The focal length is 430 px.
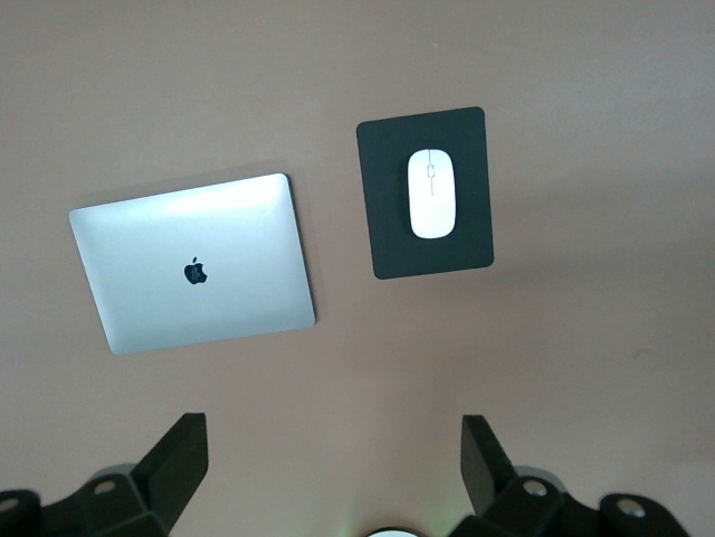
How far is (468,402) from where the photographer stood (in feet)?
2.092

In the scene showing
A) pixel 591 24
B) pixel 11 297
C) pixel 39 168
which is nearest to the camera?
pixel 591 24

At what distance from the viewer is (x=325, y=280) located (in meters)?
0.601

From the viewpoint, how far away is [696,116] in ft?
1.782

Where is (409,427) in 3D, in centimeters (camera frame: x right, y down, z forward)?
(7.3, 23.2, 64.9)

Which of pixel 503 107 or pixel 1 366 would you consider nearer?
pixel 503 107

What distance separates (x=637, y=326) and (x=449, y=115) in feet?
1.294

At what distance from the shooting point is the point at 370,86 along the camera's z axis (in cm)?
54.4

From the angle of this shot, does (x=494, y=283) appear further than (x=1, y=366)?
No

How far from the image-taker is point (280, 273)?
590mm

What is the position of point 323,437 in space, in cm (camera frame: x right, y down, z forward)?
(-5.7, 25.0, 65.6)

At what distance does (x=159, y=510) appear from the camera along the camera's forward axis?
120 millimetres

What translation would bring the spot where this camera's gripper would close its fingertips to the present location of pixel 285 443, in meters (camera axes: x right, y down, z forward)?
(-0.105, 0.197, 0.495)

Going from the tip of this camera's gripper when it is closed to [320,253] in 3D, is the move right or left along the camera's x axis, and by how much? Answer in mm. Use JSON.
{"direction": "left", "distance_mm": 46}

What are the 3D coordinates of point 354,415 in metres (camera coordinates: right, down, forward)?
(-0.009, 0.212, 0.646)

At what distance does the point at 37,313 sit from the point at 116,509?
2.172 feet

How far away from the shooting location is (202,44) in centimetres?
53.6

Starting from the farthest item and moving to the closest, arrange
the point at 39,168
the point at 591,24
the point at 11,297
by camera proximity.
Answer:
1. the point at 11,297
2. the point at 39,168
3. the point at 591,24

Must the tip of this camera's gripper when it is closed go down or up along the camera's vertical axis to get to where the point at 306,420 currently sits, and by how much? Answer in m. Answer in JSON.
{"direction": "down", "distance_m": 0.158}

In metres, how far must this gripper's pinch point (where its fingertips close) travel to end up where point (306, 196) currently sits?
0.448

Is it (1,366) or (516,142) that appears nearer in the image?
(516,142)

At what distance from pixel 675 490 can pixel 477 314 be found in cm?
42.8

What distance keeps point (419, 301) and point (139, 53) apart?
0.484 m

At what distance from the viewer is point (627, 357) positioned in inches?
24.29

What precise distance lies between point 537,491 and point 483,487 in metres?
0.023

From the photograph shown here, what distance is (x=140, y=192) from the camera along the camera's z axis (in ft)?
1.901

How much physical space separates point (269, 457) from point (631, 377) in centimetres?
55.1
